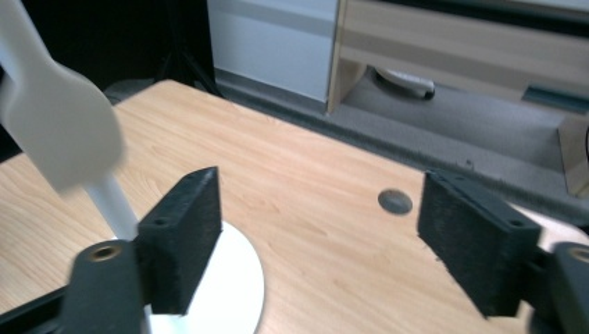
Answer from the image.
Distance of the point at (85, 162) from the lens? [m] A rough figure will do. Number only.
0.18
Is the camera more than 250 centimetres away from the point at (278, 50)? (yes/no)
no
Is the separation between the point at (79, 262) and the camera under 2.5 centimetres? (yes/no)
no
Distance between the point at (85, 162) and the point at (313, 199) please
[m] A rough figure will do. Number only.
0.30
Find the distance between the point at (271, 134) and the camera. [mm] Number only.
540
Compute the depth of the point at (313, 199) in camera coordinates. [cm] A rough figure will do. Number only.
43
